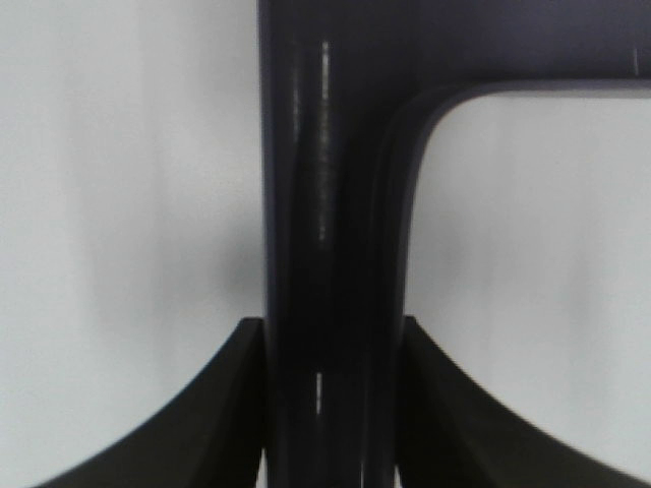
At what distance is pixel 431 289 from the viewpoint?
176mm

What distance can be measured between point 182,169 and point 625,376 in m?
0.176

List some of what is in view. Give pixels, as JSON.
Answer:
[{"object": "handle", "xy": [331, 254]}]

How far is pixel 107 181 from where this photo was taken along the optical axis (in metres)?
0.160

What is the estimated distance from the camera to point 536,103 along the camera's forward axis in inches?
6.54

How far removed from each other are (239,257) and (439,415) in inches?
4.07

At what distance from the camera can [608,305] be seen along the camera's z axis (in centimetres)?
18.2

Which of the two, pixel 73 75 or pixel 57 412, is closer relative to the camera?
pixel 73 75

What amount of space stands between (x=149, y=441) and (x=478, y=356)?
0.139 m

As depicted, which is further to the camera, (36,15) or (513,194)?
(513,194)

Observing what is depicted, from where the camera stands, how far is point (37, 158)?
0.157 metres

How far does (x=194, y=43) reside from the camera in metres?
0.154

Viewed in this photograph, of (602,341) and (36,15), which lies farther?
(602,341)

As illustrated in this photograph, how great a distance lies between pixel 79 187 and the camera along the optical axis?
0.160 metres

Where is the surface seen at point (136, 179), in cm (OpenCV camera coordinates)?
(-5.9, -1.3, 16.1)

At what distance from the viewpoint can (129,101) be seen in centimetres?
15.6

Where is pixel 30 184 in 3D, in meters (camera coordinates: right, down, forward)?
(-0.092, -0.012, 0.158)

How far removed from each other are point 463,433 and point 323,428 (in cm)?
5.7
